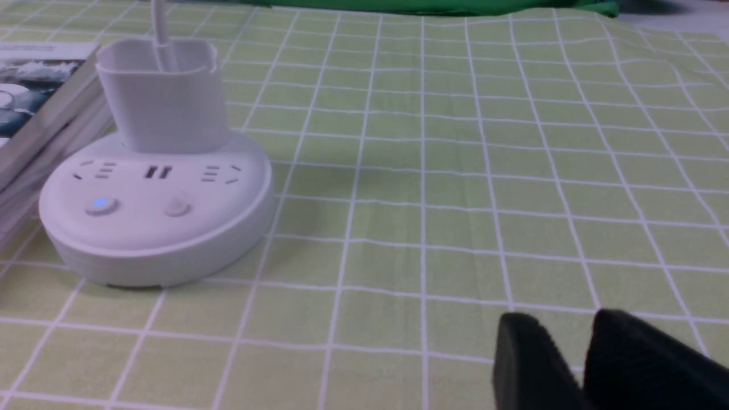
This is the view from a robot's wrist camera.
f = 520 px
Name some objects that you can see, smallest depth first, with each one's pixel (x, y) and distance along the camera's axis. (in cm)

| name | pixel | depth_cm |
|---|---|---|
| white power strip | [176, 195] | 30.3 |
| book | [44, 86] | 37.4 |

